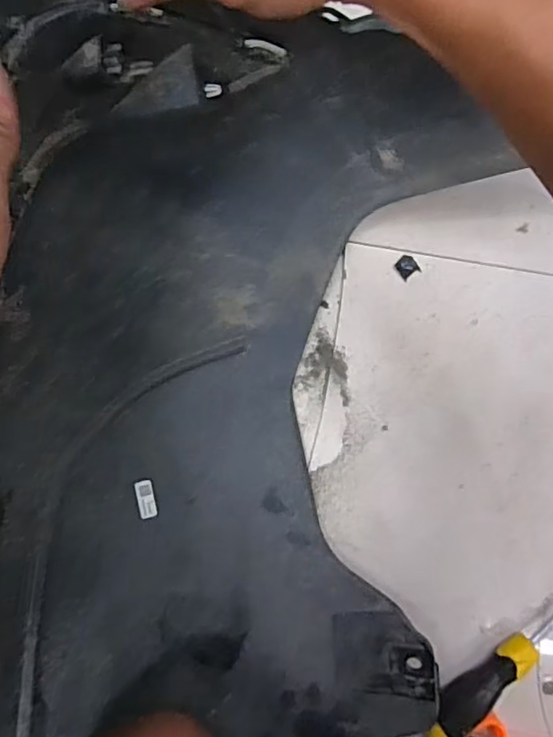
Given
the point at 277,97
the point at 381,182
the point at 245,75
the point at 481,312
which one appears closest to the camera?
the point at 245,75

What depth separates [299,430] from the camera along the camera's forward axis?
0.489 metres

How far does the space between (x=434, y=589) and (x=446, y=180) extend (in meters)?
0.341

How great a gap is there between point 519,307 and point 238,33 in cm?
32.4

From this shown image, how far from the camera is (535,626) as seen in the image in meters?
0.522

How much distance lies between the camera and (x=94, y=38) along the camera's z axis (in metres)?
0.281

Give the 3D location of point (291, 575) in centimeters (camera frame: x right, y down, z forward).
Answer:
(1.3, 16.4, 49.0)

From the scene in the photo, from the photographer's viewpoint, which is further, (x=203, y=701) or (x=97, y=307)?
(x=203, y=701)

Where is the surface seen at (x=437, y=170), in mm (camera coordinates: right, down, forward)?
(126, -157, 426)

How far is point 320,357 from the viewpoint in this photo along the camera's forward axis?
48.6cm

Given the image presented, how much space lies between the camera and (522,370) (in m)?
0.499

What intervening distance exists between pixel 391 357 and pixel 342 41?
0.842ft

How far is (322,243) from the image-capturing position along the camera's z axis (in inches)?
17.73

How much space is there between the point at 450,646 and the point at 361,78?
1.528ft

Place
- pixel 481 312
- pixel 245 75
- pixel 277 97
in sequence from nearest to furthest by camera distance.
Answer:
pixel 245 75
pixel 277 97
pixel 481 312

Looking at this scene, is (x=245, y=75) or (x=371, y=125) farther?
(x=371, y=125)

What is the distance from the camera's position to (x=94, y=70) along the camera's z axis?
11.30 inches

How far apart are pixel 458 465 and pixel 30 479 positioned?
1.129 ft

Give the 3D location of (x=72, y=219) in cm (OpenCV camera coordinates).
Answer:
(-13.8, -10.1, 37.3)

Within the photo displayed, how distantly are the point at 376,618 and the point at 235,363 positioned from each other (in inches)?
8.95

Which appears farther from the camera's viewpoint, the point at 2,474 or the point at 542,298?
the point at 542,298

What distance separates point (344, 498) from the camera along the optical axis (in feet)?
1.646

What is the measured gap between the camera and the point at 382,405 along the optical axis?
49.4 cm
